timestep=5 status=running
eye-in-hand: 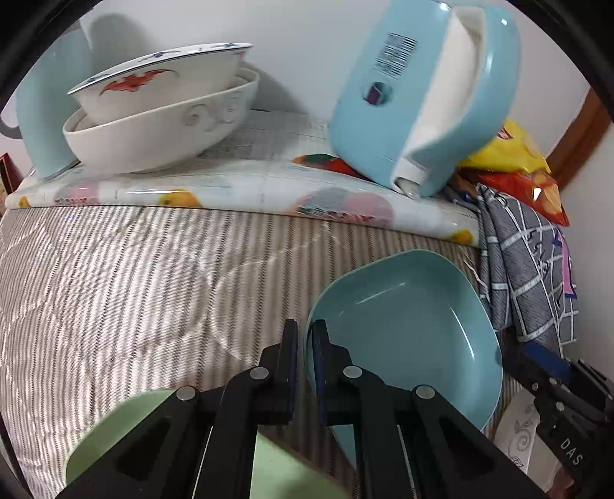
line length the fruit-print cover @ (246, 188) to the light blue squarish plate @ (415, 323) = 0.15 m
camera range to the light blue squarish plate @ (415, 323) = 0.15 m
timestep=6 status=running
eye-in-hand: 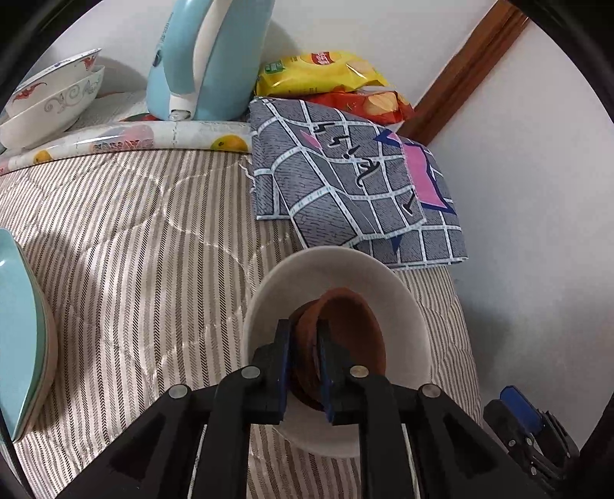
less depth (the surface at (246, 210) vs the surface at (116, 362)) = The surface at (116, 362)
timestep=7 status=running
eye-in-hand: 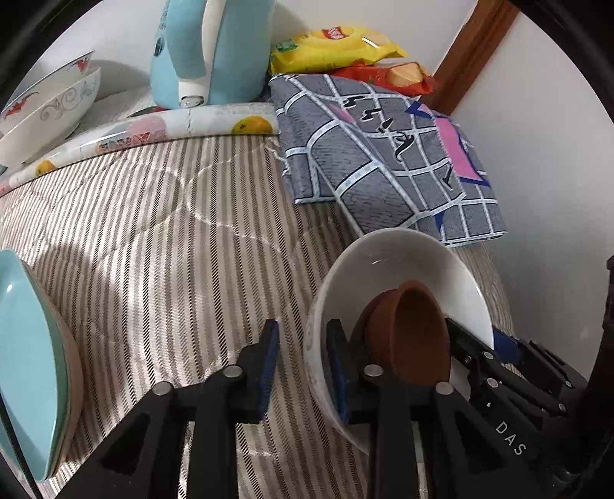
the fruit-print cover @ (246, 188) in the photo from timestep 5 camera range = 0.16 m
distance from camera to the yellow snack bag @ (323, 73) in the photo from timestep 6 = 0.23 m
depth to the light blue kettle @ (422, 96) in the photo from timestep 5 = 0.12 m
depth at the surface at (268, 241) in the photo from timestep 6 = 0.20 m
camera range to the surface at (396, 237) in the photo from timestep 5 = 0.19 m
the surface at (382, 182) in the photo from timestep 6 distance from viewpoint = 0.24 m
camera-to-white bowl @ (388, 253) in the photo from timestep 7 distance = 0.13 m
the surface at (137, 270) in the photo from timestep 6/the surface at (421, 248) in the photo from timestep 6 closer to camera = The surface at (137, 270) in the photo from timestep 6
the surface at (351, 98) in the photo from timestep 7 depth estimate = 0.17 m
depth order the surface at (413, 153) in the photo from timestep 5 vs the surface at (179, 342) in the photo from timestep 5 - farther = The surface at (413, 153) in the photo from timestep 5
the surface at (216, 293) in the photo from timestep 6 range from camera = 0.16 m
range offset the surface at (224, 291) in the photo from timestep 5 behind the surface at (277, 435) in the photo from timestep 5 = 0.04 m
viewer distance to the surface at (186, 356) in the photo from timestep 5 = 0.12 m
